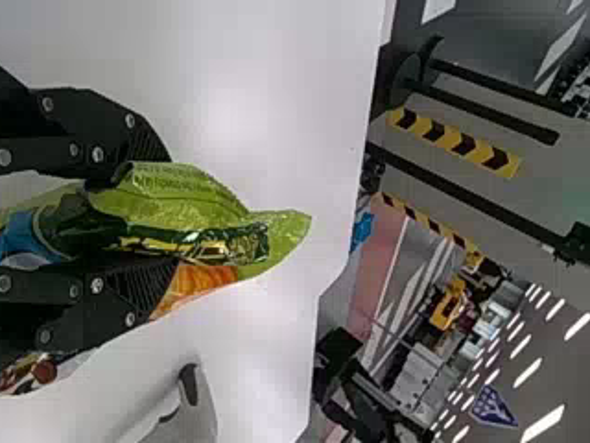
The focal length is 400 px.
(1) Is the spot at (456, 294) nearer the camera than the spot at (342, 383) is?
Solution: nope
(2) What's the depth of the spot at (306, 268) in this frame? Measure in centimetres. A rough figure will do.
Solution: Looks like 65 centimetres.
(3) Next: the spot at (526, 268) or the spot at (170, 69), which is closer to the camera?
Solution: The spot at (170, 69) is closer to the camera.
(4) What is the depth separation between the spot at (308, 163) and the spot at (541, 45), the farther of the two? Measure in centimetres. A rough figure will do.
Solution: Looks like 439 centimetres.
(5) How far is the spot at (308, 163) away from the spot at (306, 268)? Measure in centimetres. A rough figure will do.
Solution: Around 22 centimetres.
